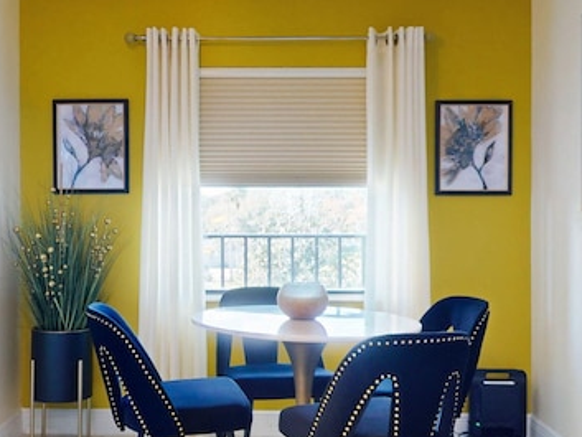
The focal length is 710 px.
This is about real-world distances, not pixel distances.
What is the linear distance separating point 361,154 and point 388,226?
47cm

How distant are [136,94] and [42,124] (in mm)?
590

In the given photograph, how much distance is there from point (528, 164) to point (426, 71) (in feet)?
2.72

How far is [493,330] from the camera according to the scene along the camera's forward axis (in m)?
4.30

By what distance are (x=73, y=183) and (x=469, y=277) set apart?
2448mm

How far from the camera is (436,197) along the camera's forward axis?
4274 mm

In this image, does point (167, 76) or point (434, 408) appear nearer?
point (434, 408)

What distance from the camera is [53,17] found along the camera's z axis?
4.21 meters

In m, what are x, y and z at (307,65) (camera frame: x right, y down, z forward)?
(0.10, -0.92, 4.25)

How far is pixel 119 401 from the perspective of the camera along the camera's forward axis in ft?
9.49

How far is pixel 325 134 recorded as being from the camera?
4.25 m

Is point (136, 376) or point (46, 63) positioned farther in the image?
point (46, 63)

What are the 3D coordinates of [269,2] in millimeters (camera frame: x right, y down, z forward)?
(-130, -1301, 4247)

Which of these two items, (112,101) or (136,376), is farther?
(112,101)

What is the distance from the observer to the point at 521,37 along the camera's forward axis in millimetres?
4264

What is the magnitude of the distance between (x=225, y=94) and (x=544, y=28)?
6.21ft

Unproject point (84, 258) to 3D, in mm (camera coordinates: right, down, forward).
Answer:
(-1170, 224, 4001)

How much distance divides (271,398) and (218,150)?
4.99 ft

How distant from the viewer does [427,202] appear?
425 centimetres

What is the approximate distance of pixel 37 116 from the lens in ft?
13.8

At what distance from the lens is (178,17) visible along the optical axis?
167 inches
